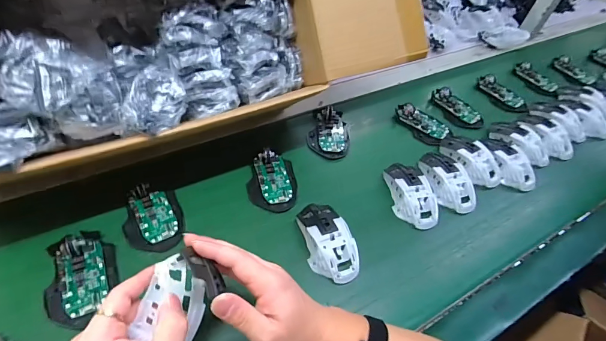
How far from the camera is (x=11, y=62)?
1.166 feet

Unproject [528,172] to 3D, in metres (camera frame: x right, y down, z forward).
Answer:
(0.378, 0.004, 0.585)

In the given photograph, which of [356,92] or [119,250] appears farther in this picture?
[356,92]

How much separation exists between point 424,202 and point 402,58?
0.217m

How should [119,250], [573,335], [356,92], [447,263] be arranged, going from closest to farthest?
[119,250]
[447,263]
[356,92]
[573,335]

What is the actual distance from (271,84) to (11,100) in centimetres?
29.6

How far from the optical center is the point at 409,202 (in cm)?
51.3

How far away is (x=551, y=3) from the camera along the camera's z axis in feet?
2.880

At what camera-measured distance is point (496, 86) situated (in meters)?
0.753

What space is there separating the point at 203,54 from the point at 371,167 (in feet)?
1.011

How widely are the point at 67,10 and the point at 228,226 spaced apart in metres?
0.334

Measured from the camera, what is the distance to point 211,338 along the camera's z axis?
0.390 m

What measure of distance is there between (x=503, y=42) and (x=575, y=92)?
0.222 metres

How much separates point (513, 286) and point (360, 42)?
15.81 inches

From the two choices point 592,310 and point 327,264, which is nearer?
point 327,264

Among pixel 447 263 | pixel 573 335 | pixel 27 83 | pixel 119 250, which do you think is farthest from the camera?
pixel 573 335

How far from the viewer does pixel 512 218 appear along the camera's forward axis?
54.0cm

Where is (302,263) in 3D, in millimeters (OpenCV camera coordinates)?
(0, 123, 462)

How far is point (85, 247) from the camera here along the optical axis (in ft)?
1.407

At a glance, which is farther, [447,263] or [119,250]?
[447,263]

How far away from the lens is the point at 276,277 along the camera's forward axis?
333mm

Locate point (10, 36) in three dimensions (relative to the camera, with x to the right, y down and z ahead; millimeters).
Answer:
(-299, -137, 358)

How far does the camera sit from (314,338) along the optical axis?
1.079ft
